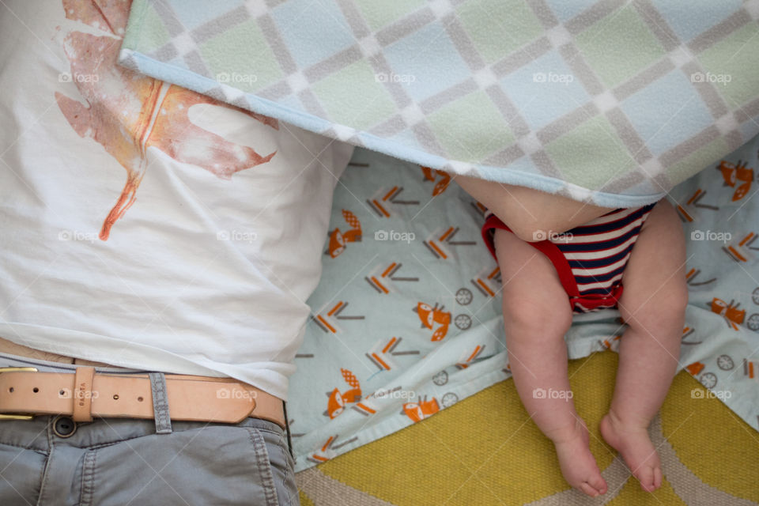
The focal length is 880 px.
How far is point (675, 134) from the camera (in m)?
0.697
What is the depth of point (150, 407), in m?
0.684
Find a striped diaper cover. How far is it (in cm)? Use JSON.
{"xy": [588, 255], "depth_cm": 80.1}
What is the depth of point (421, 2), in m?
0.695
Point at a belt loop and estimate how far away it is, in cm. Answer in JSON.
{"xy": [160, 403], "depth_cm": 68.5}
